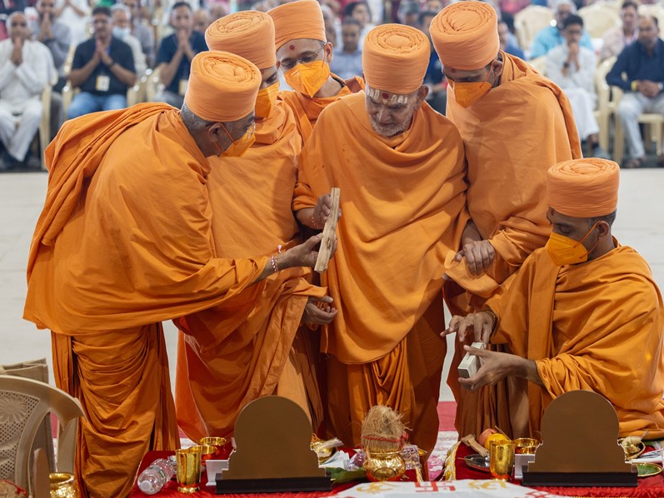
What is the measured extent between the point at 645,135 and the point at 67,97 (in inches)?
244

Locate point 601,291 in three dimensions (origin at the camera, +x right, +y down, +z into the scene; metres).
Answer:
(0.93, 0.15, 4.24)

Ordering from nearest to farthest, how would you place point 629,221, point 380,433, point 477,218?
point 380,433 → point 477,218 → point 629,221

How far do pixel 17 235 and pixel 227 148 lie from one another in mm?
6219

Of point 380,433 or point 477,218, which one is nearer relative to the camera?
point 380,433

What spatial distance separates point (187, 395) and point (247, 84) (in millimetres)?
1457

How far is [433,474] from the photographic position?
5.08 meters

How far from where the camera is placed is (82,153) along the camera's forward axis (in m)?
4.52

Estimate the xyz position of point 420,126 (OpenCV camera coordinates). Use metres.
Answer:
(0.34, -0.47, 4.72)

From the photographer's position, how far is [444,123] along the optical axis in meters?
4.74

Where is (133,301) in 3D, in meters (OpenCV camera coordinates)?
(-0.69, 0.18, 4.35)

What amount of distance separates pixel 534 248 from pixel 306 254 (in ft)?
2.86

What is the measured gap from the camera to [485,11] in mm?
4598

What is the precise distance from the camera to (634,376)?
13.6 ft

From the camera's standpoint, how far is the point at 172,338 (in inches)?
309

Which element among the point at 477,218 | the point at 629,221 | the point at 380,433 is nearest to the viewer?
the point at 380,433

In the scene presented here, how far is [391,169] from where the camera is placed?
4.67m

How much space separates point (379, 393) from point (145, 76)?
355 inches

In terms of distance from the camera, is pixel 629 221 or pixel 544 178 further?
pixel 629 221

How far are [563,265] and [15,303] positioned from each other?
5106 millimetres

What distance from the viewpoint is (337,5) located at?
16013mm

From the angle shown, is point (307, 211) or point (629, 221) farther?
point (629, 221)

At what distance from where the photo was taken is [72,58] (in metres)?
12.6
